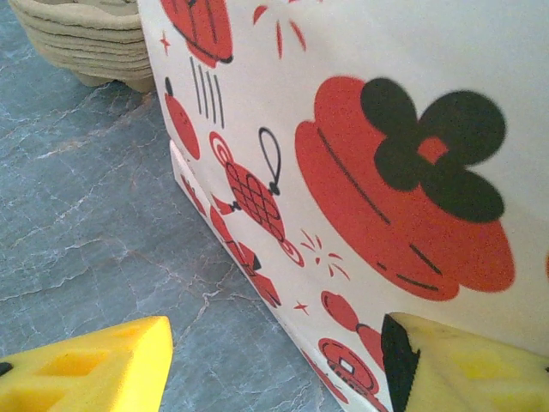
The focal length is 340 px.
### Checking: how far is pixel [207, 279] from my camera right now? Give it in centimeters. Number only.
24.5

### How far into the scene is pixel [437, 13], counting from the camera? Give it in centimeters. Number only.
4.9

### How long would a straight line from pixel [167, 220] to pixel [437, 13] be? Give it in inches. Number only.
9.2

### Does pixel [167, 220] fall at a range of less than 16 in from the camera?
yes

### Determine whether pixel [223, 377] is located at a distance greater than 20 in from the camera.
no

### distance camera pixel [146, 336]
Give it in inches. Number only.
3.1

